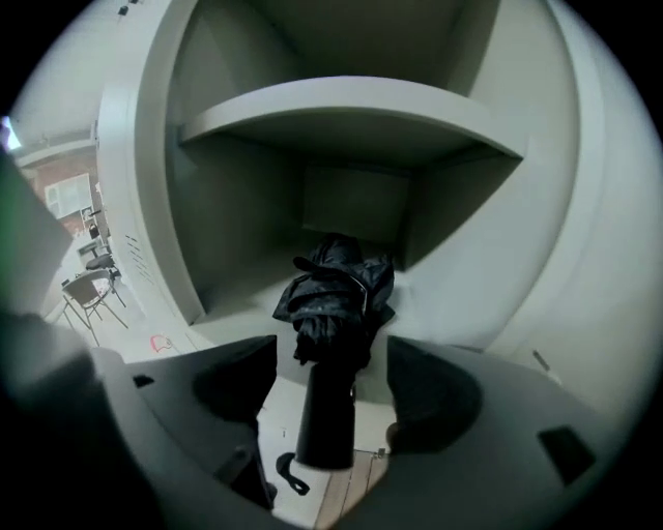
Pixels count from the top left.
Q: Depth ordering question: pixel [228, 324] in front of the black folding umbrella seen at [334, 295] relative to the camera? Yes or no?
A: No.
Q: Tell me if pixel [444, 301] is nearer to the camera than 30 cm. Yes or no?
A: Yes.
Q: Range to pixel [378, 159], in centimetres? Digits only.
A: 27.9
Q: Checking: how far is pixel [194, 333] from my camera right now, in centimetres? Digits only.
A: 13.3
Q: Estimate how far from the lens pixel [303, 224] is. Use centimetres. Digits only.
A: 48.3
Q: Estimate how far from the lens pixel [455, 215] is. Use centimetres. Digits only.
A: 14.1
